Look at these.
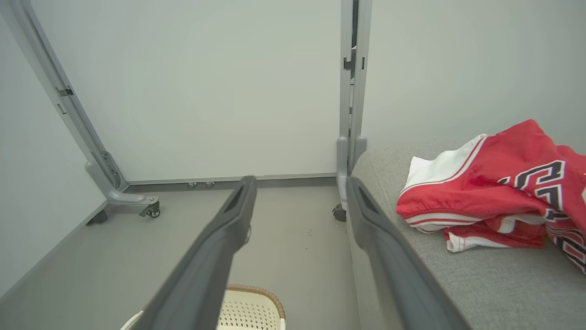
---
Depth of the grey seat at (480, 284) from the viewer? 239 mm
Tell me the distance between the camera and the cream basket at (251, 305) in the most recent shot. 497 mm
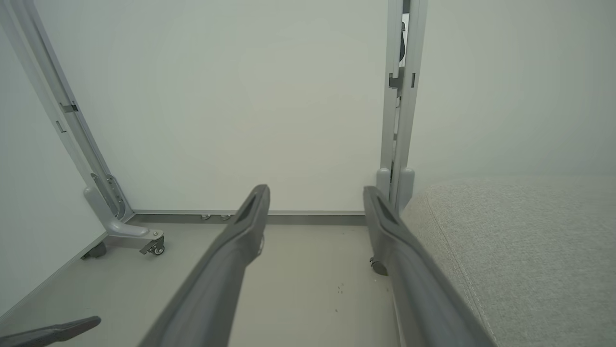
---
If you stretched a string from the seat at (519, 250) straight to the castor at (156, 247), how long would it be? 993 mm
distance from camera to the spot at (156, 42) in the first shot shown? 713 mm
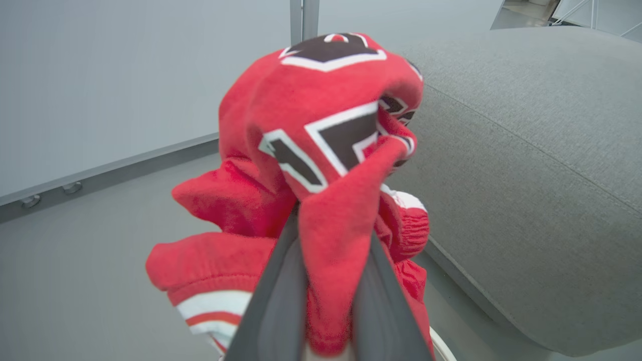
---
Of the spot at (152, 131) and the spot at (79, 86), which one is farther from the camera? the spot at (152, 131)
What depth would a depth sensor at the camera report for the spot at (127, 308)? 446 mm
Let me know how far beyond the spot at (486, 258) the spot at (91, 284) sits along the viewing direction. 104 mm
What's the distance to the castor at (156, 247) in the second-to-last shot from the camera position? 835 mm
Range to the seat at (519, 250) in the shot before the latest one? 263 mm
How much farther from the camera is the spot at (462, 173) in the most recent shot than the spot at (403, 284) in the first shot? 297 mm
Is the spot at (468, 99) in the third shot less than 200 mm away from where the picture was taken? no
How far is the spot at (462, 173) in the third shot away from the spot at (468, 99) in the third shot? 110 mm
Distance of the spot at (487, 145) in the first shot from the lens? 300 mm
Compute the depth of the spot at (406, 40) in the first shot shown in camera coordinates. 671 mm
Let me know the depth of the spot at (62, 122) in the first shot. 748 mm
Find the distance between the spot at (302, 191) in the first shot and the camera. 1027 mm
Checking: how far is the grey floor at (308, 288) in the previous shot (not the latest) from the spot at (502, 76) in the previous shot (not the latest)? 773 mm
